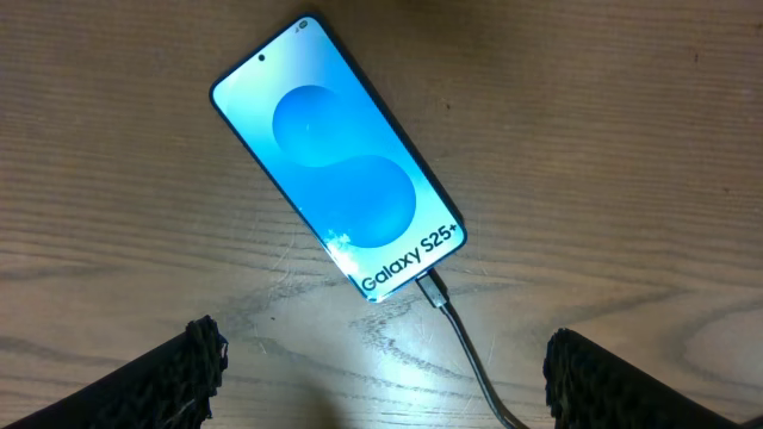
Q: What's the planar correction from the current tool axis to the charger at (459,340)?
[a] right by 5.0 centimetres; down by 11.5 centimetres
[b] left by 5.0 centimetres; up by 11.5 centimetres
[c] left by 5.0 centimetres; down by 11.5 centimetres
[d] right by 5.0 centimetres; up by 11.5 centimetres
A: [a] right by 5.0 centimetres; down by 11.5 centimetres
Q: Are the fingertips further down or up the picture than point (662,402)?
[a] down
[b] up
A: [b] up
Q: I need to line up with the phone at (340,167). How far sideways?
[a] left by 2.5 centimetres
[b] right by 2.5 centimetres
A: [a] left by 2.5 centimetres
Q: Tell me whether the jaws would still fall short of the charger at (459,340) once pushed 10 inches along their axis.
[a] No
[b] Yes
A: [a] No
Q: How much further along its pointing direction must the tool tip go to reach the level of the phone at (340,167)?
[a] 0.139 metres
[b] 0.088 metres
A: [a] 0.139 metres
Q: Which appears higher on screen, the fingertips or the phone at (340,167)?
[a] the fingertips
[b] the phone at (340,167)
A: [b] the phone at (340,167)
